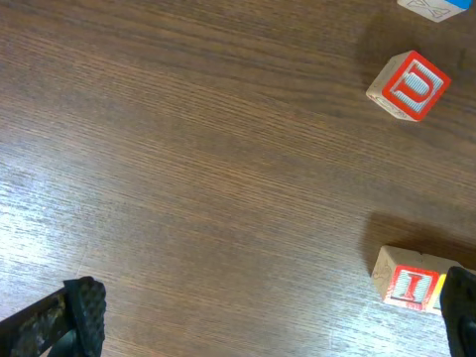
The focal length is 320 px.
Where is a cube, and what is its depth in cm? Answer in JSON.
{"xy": [409, 85], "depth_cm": 18.5}
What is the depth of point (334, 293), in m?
0.25
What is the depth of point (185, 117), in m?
0.22
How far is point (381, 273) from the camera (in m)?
0.23
